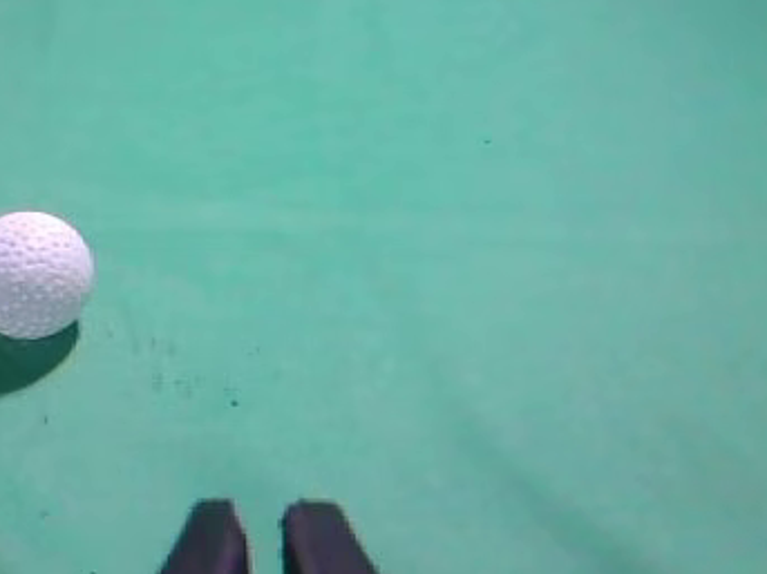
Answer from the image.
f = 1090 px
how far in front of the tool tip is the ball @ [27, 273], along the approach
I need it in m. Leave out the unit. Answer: 0.193
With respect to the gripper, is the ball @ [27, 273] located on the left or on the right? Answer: left
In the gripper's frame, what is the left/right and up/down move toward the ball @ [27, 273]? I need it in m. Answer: 0.063 to the left, 0.063 down
